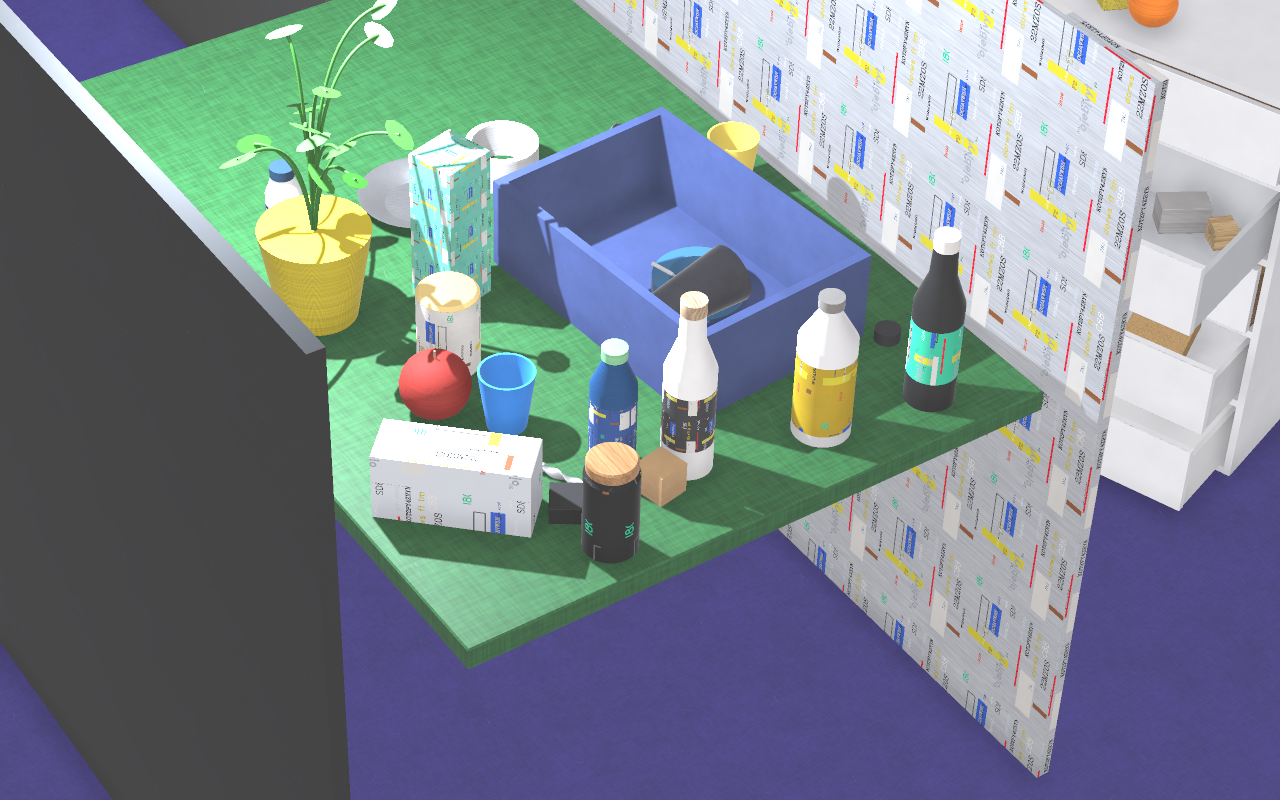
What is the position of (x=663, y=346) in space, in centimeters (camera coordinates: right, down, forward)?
(2.7, -6.1, 324.3)

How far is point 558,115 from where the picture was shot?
372.0cm

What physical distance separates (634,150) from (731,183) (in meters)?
0.14

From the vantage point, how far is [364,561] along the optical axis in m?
4.08

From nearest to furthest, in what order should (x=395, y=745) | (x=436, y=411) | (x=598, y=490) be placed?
(x=598, y=490), (x=436, y=411), (x=395, y=745)

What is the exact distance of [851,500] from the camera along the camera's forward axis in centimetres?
395.2

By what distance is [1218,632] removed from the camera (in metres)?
4.02

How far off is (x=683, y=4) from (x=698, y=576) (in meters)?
0.81

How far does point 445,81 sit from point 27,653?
946 mm

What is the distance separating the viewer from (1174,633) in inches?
158.08

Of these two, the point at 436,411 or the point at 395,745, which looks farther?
the point at 395,745

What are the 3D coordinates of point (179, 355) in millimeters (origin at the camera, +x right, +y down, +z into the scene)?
(-462, -45, 2875)

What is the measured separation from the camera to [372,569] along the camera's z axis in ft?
13.35

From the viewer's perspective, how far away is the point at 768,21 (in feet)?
12.14

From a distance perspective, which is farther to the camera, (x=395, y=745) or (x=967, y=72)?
(x=395, y=745)

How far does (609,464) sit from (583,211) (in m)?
0.60

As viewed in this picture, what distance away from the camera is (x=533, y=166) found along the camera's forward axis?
342.4 cm

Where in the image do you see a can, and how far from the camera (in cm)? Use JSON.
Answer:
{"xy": [449, 316], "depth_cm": 323.2}
